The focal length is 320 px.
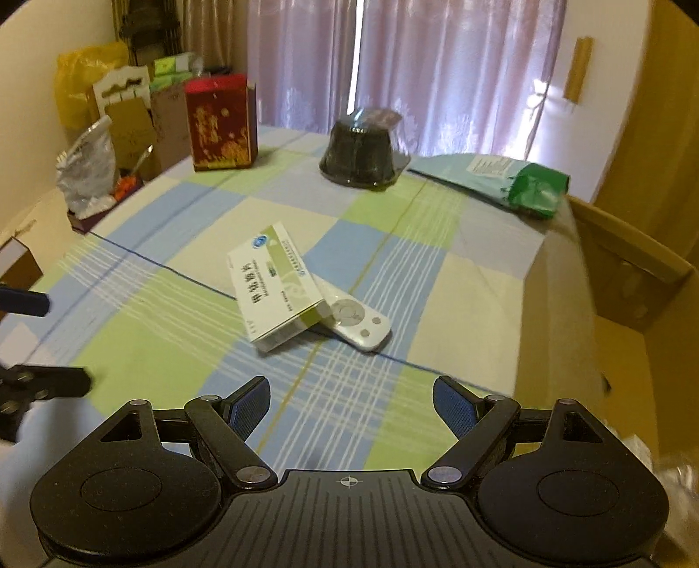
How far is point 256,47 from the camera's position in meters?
1.166

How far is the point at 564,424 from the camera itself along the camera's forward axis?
0.070 meters

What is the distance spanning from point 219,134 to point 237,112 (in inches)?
1.86

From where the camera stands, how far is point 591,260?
0.290 meters

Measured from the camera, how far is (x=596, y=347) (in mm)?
137

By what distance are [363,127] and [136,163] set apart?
3.247ft

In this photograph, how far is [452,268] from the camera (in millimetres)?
365

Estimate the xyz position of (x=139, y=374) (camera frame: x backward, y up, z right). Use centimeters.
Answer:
(-24.3, -6.3, -18.5)

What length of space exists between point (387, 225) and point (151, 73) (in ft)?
4.727

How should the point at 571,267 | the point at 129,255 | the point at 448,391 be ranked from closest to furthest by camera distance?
the point at 448,391 → the point at 571,267 → the point at 129,255

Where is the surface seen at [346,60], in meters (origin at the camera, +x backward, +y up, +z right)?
(-1.132, 1.045, -0.007)

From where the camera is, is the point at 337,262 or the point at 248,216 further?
the point at 248,216

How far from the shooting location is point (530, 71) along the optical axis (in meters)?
0.876

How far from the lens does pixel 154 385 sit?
240 millimetres

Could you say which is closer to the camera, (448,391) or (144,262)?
(448,391)

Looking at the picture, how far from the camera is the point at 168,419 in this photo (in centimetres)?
7.9

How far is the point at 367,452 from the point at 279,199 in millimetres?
354

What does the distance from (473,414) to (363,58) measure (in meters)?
1.488

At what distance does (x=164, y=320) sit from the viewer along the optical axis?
287mm

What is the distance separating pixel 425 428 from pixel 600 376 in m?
0.144

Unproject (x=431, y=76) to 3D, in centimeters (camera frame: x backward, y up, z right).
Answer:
(-108.8, 93.8, 34.7)

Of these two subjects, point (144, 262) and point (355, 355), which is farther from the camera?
point (144, 262)

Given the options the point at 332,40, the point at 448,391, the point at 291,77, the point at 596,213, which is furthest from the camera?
the point at 291,77
